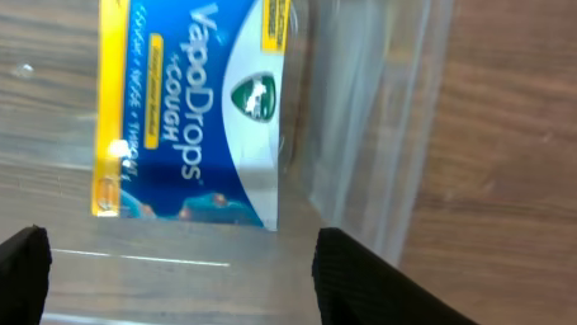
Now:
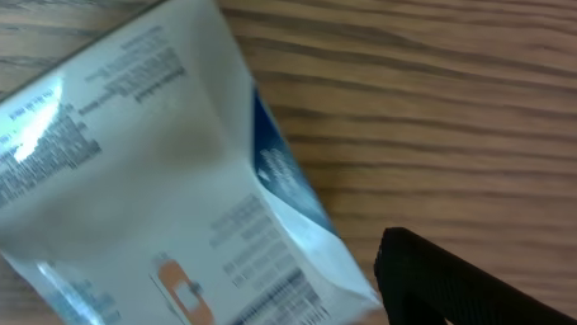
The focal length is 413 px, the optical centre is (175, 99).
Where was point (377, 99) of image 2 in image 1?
out of view
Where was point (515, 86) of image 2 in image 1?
out of view
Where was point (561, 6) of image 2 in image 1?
out of view
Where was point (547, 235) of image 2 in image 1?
out of view
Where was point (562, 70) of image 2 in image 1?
out of view
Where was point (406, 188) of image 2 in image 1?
out of view
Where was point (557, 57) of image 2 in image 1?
out of view
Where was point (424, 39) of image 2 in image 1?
out of view
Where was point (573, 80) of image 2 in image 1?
out of view
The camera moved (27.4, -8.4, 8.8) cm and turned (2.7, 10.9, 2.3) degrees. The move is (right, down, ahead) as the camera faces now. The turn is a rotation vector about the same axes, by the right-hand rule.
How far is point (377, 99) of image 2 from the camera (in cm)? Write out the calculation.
In image 1: out of view, so can't triangulate
Estimated depth ~ 14.9 cm
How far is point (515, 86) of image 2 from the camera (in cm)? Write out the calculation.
In image 1: out of view, so can't triangulate
Estimated depth ~ 15.4 cm
